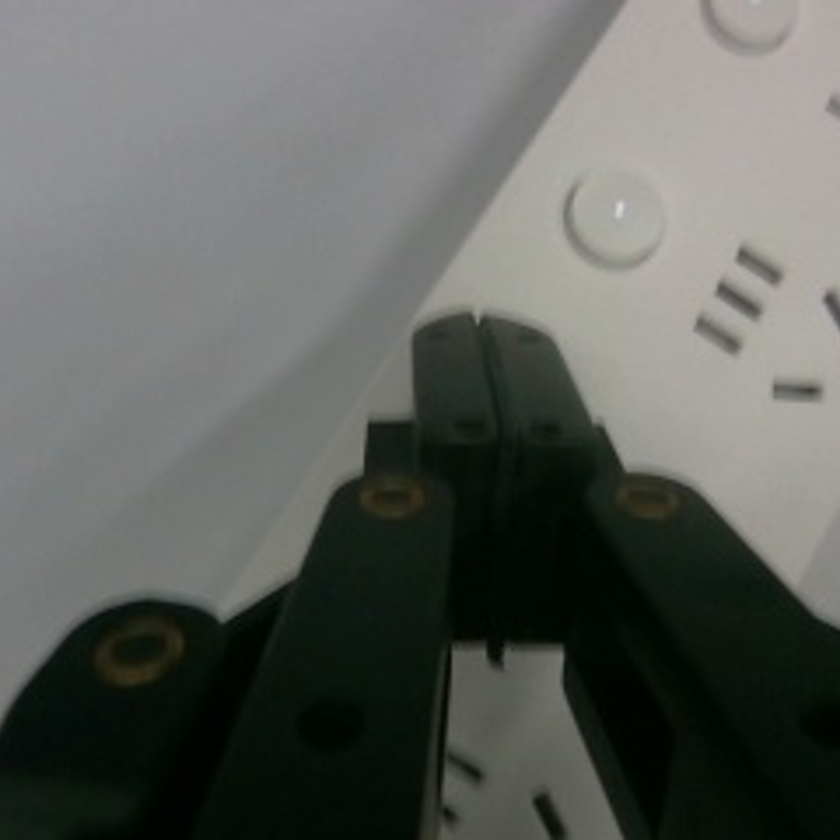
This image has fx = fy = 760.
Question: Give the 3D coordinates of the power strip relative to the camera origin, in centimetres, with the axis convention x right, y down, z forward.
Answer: (4.9, -3.1, 11.7)

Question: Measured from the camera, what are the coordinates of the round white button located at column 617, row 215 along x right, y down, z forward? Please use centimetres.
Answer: (2.9, -3.1, 11.5)

